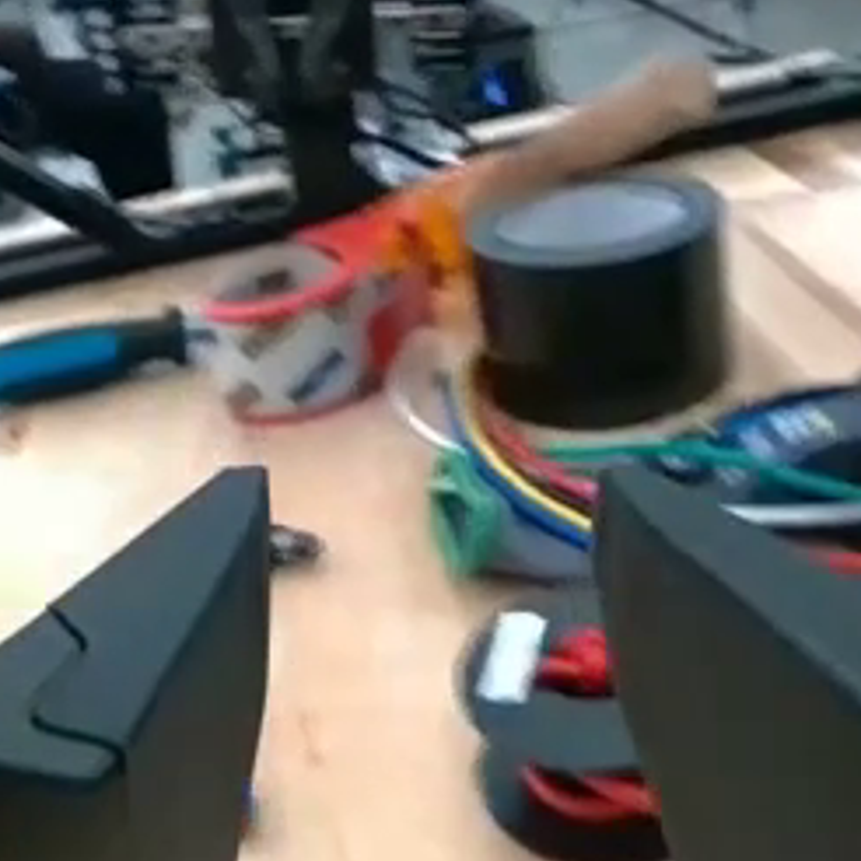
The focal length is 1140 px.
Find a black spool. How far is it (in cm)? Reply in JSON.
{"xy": [554, 733], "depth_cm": 26.9}
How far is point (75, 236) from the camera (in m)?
0.80
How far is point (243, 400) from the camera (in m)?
0.53
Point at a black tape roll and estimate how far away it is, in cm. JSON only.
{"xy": [600, 292], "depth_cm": 42.7}
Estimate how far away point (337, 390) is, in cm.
51.6
